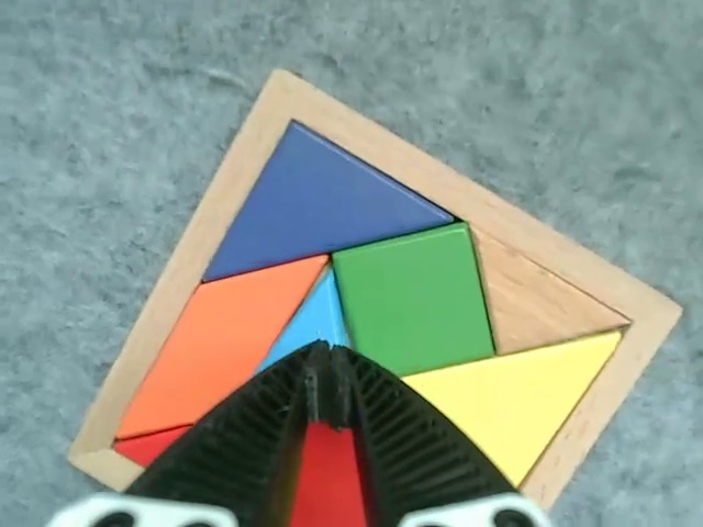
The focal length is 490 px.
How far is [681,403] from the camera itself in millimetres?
139

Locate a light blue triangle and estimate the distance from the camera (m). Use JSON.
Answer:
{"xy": [313, 323], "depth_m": 0.132}

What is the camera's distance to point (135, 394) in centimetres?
13.6

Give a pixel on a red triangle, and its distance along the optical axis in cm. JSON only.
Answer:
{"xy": [148, 448], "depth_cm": 13.8}

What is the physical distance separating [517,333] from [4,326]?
0.475 ft

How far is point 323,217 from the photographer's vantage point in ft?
0.428

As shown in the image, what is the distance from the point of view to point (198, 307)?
13.4 centimetres

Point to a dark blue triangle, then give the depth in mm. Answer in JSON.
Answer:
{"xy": [313, 202], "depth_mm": 130}

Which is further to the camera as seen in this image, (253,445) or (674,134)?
(674,134)

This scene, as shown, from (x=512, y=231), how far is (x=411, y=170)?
30mm

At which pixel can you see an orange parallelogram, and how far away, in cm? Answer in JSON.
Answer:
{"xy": [221, 346], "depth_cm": 13.4}

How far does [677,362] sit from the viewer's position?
138 mm

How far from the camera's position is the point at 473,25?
13.1 cm

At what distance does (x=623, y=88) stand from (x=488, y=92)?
36 millimetres

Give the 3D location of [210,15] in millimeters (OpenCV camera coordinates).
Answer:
(-41, -67, 134)

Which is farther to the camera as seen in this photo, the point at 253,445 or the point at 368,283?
the point at 368,283

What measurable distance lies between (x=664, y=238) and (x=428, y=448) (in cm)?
9.2

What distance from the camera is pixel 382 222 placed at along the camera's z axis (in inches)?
5.12

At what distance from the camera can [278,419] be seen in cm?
9.8

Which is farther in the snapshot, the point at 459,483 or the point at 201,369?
the point at 201,369

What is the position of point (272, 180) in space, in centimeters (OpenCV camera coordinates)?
(-2.4, -2.2, 13.0)

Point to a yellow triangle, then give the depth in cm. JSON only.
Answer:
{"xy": [516, 396], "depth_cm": 13.1}

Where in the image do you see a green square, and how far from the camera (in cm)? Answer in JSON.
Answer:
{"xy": [412, 298], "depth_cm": 12.9}
